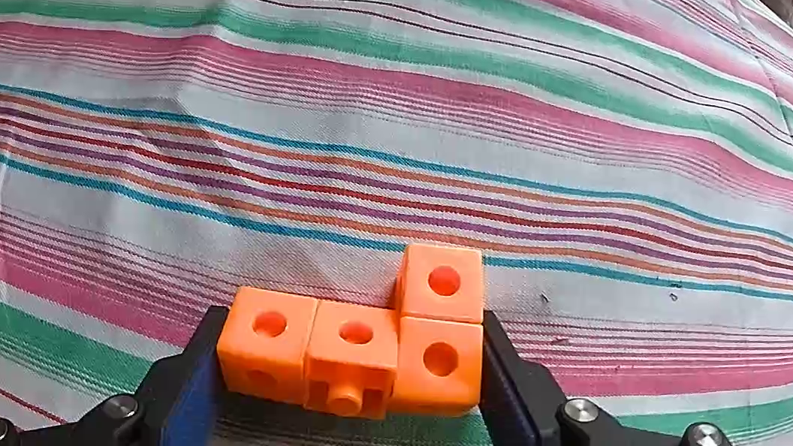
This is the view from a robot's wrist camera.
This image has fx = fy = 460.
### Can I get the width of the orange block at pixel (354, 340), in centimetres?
2 cm.

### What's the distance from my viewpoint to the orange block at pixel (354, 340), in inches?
4 in.

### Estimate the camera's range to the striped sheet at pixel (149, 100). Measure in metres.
0.15 m.

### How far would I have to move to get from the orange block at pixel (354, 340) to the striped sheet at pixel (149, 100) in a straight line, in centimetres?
11 cm.

